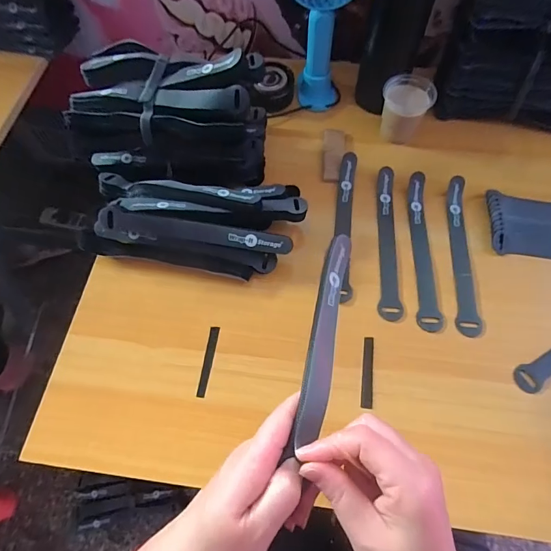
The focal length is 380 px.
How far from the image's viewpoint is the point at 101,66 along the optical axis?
1.442ft

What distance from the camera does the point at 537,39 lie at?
1.611 feet

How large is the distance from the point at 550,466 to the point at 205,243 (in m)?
0.395

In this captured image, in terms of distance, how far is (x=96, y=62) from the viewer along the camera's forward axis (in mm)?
442

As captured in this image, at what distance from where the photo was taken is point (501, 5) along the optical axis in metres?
0.461

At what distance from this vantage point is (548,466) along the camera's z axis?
34.4cm

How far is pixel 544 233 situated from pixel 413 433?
28.6 cm

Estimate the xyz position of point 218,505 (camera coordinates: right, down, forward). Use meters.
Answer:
(-0.034, 0.136, 0.223)

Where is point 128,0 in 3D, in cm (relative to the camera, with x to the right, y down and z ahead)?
(-24.7, -46.1, 63.7)

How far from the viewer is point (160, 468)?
347mm

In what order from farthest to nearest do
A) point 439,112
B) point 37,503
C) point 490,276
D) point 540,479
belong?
point 37,503 → point 439,112 → point 490,276 → point 540,479

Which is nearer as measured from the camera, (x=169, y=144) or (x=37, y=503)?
(x=169, y=144)

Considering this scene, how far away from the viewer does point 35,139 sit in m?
0.987

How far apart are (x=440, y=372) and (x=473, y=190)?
0.816 ft

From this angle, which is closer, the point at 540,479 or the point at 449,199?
the point at 540,479

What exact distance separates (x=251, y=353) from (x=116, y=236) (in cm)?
19.7

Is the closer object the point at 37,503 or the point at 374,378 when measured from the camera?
the point at 374,378

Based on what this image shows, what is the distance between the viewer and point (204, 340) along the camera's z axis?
40.1cm

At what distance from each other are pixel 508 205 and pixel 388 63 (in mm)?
238

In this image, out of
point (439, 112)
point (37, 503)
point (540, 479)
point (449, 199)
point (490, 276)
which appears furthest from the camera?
point (37, 503)

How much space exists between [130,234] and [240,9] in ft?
1.453

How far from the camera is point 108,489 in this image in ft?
2.479

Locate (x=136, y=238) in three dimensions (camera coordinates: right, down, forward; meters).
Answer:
(-0.155, -0.041, 0.424)
